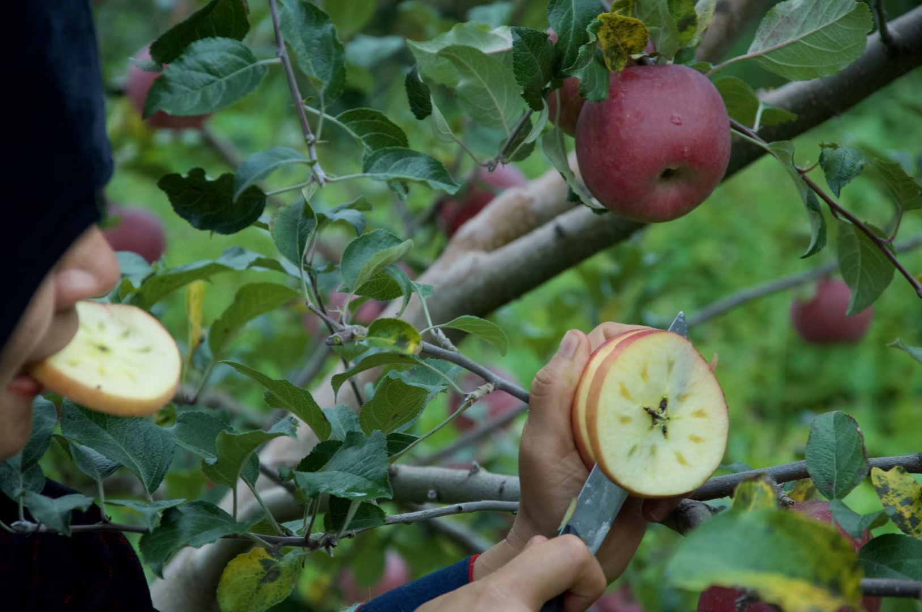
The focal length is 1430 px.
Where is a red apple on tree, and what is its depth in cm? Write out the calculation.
Pixel: (654, 143)
Edges: (608, 207), (702, 75)
Size in the image = sqrt((702 - 608)^2 + (207 - 75)^2) = 162 px
Real size ≈ 7.8 cm
Distance = focal length * real size / size in the image = 1430 * 7.8 / 162 = 68.9 cm
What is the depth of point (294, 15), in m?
0.719
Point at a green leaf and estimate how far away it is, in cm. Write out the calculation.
Pixel: (200, 272)
Edges: (132, 300), (296, 270)
Size in the image = sqrt((296 - 132)^2 + (300 - 270)^2) = 167 px
Real size ≈ 9.5 cm
Distance = focal length * real size / size in the image = 1430 * 9.5 / 167 = 81.3 cm
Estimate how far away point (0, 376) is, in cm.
56.0
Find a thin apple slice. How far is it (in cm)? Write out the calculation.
Pixel: (655, 416)
Edges: (645, 334), (667, 496)
Size in the image = sqrt((667 - 645)^2 + (496 - 334)^2) = 163 px
Real size ≈ 7.3 cm
Distance = focal length * real size / size in the image = 1430 * 7.3 / 163 = 64.0 cm
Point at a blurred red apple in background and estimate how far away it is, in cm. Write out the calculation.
Pixel: (478, 195)
Edges: (439, 224), (517, 168)
Size in the image = sqrt((517 - 439)^2 + (224 - 168)^2) = 96 px
Real size ≈ 8.2 cm
Distance = focal length * real size / size in the image = 1430 * 8.2 / 96 = 122.1 cm
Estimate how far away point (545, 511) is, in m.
0.664
